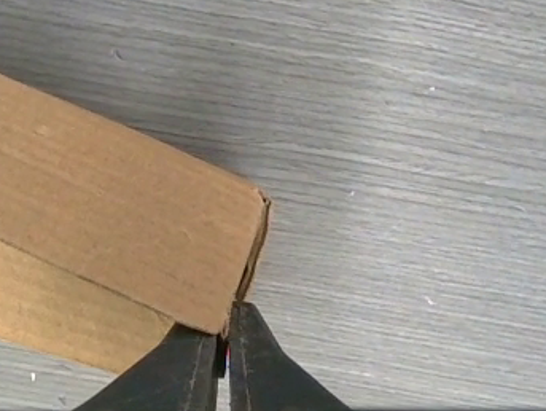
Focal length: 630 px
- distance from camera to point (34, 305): 16.1cm
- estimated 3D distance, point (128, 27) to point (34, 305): 11.7cm
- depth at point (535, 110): 24.5cm
